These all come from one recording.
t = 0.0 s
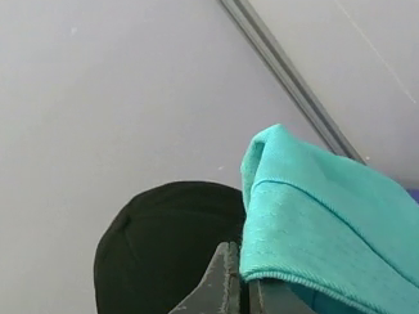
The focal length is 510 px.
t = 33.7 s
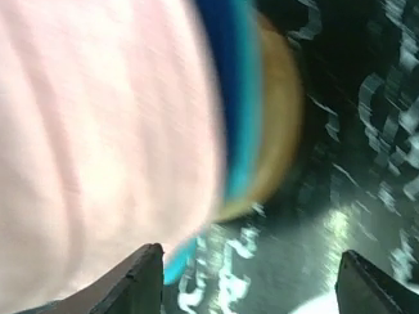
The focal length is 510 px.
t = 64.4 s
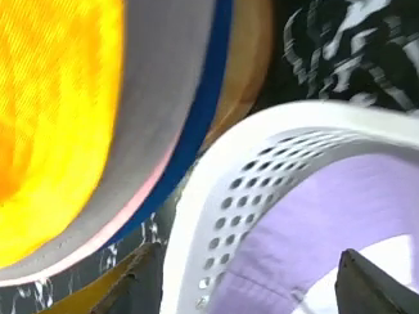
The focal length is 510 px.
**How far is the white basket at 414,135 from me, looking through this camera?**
18 cm.

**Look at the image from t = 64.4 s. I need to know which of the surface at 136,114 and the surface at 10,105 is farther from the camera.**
The surface at 136,114.

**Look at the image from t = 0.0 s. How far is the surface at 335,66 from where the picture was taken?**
75 cm.

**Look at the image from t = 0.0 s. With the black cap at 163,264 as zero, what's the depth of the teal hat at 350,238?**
-25 cm.

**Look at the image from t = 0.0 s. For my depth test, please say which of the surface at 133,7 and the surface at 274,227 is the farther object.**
The surface at 133,7.

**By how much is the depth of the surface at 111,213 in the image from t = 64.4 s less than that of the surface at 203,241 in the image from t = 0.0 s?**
18 cm.

